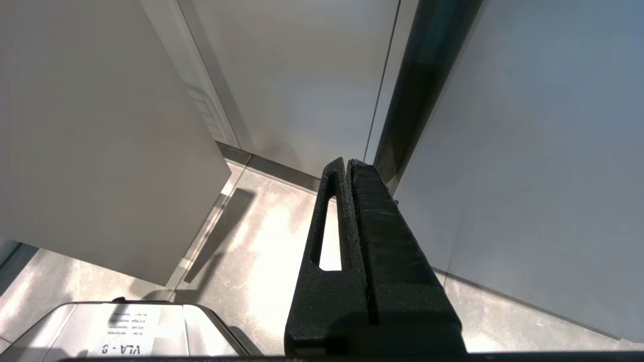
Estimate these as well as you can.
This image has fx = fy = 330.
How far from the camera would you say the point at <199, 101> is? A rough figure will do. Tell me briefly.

Around 695 millimetres.

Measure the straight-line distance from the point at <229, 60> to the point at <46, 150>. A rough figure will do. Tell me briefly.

About 282 millimetres, straight-line.

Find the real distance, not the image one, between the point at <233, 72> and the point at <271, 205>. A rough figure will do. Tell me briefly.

I get 415 millimetres.

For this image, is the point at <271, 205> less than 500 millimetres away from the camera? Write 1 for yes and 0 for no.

0

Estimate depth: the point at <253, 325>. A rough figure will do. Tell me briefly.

It's 770 millimetres away.

